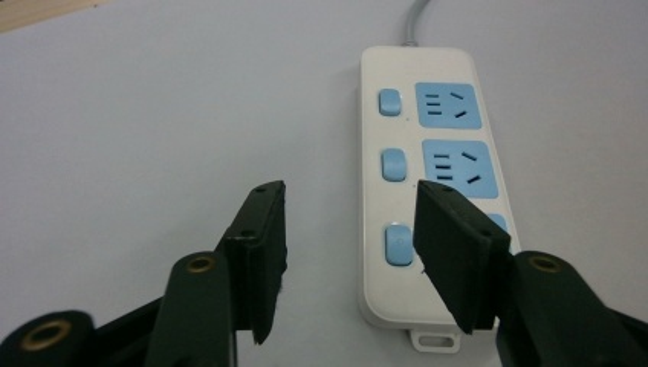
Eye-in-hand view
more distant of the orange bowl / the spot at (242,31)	no orange bowl visible
